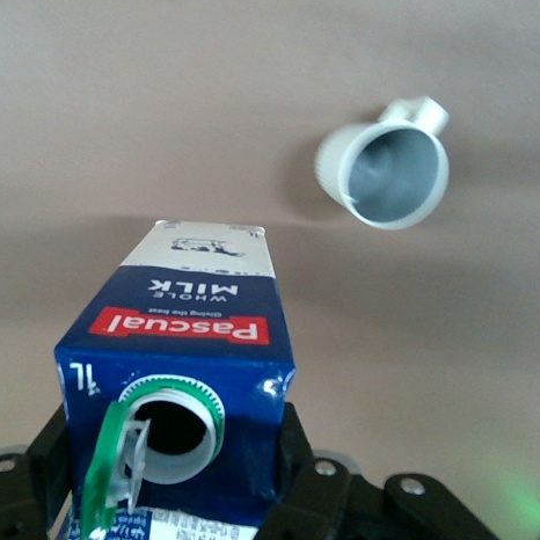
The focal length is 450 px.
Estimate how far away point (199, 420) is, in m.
0.139
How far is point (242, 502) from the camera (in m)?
0.142
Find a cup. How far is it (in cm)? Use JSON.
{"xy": [384, 168], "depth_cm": 42.9}
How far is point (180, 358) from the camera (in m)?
0.131
